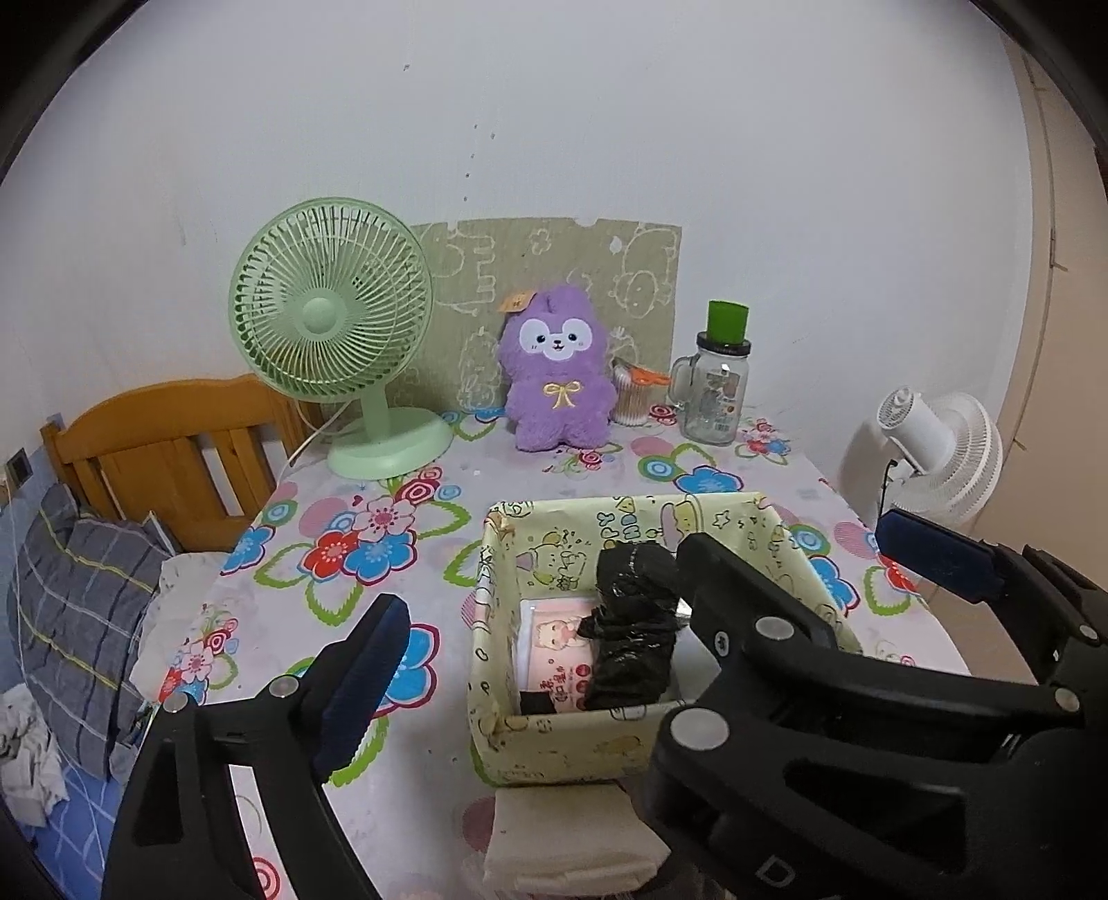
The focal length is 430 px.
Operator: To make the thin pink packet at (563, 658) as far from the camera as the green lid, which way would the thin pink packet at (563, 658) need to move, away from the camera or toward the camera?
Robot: away from the camera
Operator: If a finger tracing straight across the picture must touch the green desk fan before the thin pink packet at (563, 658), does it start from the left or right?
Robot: left
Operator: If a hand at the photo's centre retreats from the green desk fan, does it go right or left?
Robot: right
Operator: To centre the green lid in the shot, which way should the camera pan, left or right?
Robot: right
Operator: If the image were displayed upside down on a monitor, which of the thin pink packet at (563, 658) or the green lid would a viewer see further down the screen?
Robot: the green lid
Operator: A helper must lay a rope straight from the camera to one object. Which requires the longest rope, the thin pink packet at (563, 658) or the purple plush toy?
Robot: the purple plush toy
